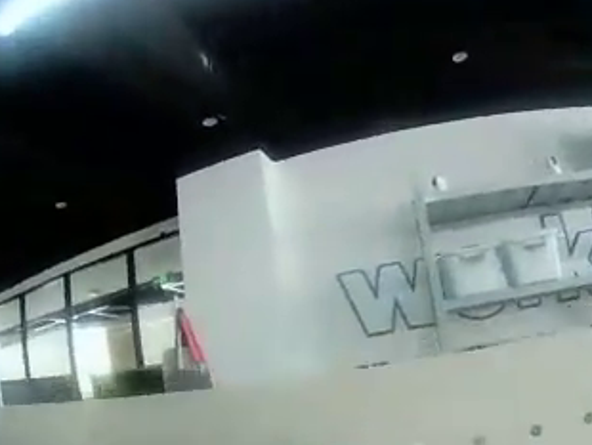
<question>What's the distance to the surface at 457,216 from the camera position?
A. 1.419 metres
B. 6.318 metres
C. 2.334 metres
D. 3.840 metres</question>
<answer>C</answer>
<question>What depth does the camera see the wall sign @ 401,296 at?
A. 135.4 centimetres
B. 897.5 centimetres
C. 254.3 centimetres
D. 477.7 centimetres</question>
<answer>C</answer>
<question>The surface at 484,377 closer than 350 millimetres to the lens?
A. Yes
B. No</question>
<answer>A</answer>
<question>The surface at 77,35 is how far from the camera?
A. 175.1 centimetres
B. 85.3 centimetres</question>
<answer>A</answer>
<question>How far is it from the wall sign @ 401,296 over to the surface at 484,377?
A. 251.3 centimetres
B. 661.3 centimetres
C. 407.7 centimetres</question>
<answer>A</answer>
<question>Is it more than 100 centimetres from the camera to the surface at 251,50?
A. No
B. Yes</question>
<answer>B</answer>
